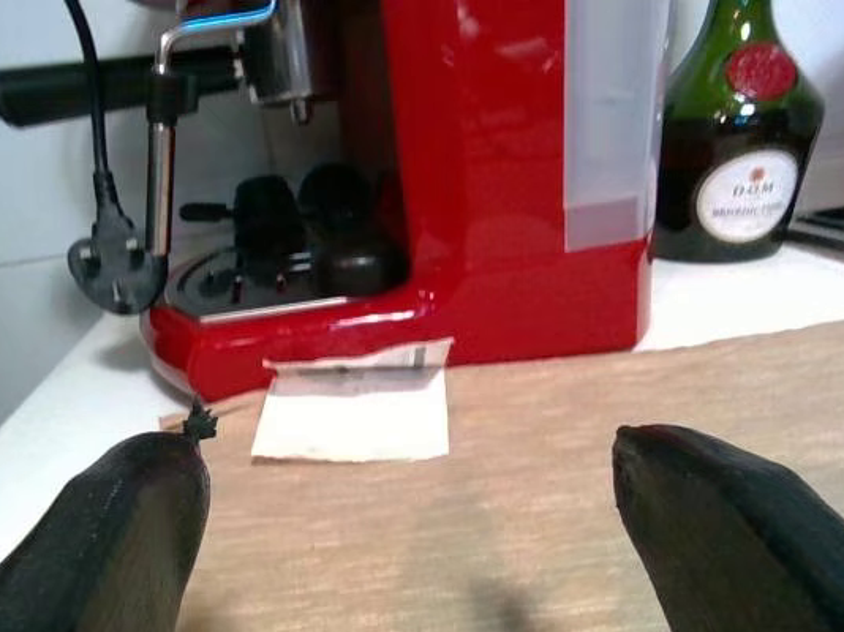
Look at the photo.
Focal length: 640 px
1. The small paper packet width? I need it in millimetres. Leave out the unit.
79
2. Tell me the distance between the camera and the red coffee machine. I need it in millimetres. Leave out the unit.
269
3. Estimate, in the real 3D scene, the distance from the red coffee machine to the small paper packet. I need it in millimetres. Leave out the unit.
117
